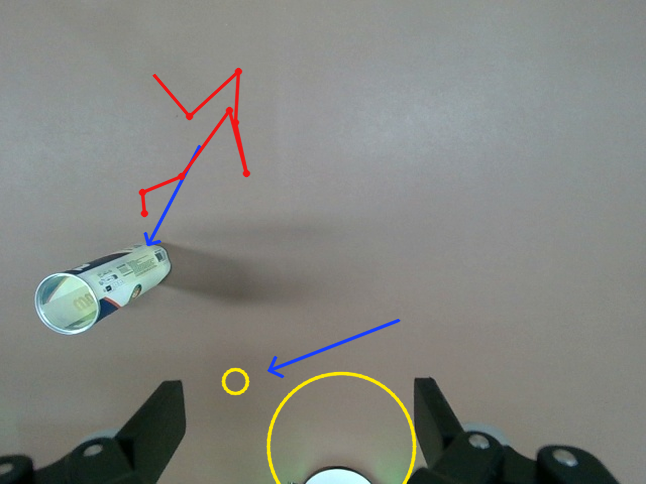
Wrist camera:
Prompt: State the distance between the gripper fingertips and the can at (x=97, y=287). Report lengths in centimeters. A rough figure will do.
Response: 39 centimeters

